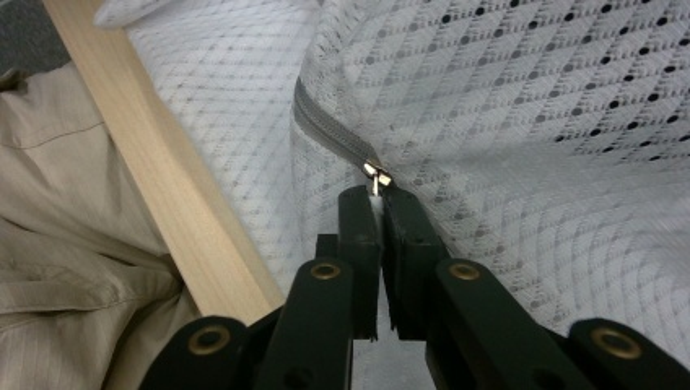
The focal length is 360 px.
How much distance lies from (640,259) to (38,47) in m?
1.355

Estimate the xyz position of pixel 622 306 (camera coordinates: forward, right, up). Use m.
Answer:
(0.102, 0.080, -0.032)

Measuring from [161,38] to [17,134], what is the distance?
11.8 cm

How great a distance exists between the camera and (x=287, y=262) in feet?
0.471

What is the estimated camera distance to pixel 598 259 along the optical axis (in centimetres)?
10.3

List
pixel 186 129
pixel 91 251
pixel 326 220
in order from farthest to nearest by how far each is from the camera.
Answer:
pixel 91 251 → pixel 186 129 → pixel 326 220

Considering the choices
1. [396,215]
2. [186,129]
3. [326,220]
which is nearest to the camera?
[396,215]

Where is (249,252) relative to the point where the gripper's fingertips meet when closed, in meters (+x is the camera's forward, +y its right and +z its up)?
(0.044, -0.051, -0.019)

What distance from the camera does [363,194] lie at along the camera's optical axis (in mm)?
96

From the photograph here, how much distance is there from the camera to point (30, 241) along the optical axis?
175 millimetres

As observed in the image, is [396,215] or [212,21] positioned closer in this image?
[396,215]

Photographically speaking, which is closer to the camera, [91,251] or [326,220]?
[326,220]

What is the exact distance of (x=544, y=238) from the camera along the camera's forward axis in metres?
0.103

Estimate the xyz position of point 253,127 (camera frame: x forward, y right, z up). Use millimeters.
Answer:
(153, -40, 29)

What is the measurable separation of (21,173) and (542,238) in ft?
0.859

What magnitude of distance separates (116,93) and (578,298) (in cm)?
21.5

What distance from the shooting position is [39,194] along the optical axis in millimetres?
202

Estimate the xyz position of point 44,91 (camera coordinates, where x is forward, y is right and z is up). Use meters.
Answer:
(0.217, -0.186, 0.064)

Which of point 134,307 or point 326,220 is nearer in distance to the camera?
point 326,220

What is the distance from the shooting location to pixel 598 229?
0.341 ft

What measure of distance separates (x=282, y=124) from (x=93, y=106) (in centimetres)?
13.6

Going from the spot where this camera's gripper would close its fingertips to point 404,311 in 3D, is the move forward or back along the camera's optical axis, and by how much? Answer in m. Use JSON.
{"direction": "back", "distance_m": 0.039}

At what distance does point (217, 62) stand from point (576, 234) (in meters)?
0.154

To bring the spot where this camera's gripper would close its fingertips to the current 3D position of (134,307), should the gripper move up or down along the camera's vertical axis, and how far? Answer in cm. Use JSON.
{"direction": "down", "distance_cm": 5.5}

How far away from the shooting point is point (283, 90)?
15.6cm

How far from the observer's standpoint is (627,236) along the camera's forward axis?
10.4 centimetres

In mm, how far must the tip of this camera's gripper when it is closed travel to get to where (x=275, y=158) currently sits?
58
